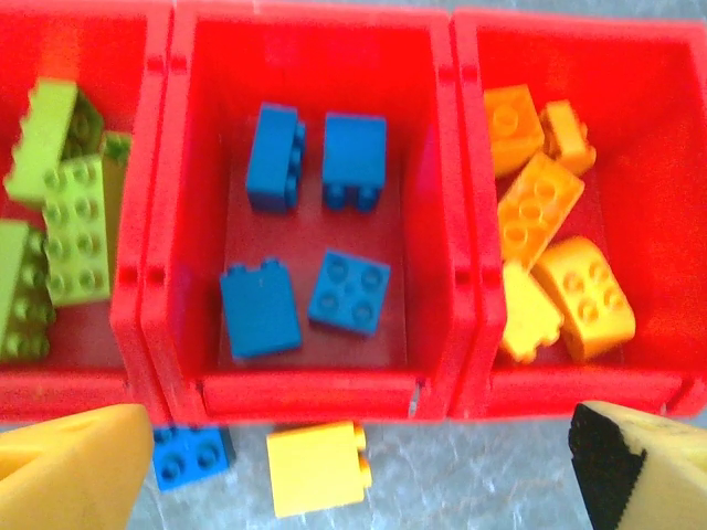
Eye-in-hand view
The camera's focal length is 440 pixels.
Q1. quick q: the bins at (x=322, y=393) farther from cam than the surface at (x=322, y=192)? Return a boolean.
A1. False

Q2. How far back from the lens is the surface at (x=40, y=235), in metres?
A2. I'd estimate 0.203 metres.

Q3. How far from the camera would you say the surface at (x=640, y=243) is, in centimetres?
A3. Depth: 21.8 centimetres.

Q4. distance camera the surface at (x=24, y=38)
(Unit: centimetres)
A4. 18.8 centimetres or so.

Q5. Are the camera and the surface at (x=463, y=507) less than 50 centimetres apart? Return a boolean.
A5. True

